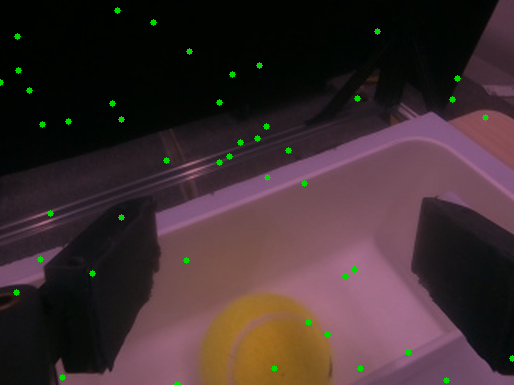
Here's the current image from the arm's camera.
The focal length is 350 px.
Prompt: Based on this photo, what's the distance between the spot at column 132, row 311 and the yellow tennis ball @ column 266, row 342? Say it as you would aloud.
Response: ninety-nine millimetres

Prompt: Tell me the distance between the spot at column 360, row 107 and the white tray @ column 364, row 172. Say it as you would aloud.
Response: one thousand three hundred seventy millimetres

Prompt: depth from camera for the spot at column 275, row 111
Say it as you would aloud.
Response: one thousand four hundred sixty-eight millimetres

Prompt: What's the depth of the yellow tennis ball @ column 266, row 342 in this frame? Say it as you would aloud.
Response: one hundred fifty-nine millimetres

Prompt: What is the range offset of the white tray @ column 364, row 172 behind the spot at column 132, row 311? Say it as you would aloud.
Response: one hundred twenty-one millimetres

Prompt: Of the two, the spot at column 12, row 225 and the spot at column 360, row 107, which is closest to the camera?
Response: the spot at column 12, row 225

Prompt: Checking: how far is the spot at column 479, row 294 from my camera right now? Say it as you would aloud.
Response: seventy-five millimetres

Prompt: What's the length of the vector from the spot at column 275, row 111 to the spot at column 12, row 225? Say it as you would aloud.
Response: one thousand thirty-one millimetres

